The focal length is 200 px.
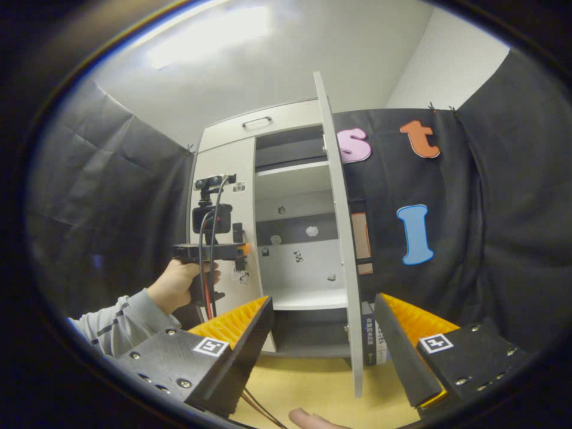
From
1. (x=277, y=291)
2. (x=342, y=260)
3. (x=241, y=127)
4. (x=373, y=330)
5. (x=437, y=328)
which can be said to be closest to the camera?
(x=437, y=328)

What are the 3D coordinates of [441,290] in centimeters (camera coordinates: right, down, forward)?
(69.4, 40.5, 59.1)

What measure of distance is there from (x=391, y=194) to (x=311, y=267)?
48.8cm

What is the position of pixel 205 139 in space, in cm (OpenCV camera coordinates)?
(-30.1, -29.8, 59.2)

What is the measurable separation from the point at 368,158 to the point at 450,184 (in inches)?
16.75

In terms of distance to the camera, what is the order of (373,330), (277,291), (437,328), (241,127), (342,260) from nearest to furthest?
1. (437,328)
2. (342,260)
3. (373,330)
4. (241,127)
5. (277,291)

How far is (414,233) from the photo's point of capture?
672 millimetres

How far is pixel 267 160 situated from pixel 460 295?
45.21 inches

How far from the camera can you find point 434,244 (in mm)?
631

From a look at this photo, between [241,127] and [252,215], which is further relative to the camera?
[241,127]

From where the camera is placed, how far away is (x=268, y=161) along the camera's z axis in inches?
29.43

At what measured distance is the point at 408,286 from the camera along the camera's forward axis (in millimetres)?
654

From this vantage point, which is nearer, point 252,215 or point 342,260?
point 342,260

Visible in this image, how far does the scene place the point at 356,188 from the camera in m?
0.79

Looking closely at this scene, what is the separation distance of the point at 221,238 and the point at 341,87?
217.6cm

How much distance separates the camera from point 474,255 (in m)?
0.54

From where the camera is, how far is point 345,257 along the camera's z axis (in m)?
0.19

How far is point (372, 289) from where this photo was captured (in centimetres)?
71.0

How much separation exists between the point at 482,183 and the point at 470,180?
7.6 centimetres

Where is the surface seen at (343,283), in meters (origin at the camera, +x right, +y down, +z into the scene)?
(0.206, 0.296, 0.643)

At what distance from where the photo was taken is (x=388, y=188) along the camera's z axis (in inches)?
28.92

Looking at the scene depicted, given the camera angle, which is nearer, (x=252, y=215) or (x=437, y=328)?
(x=437, y=328)

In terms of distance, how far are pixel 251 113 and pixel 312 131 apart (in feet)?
0.78
